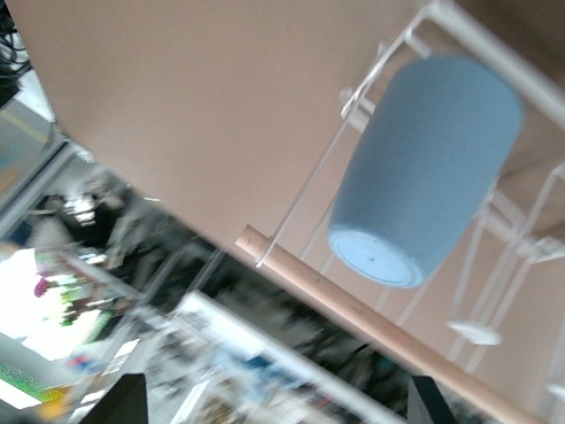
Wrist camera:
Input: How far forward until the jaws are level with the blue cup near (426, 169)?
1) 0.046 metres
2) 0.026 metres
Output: 1
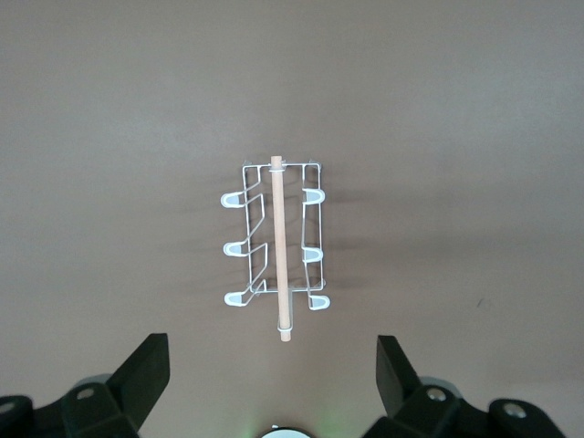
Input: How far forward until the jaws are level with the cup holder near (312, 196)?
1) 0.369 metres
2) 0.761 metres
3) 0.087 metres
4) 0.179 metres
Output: 1
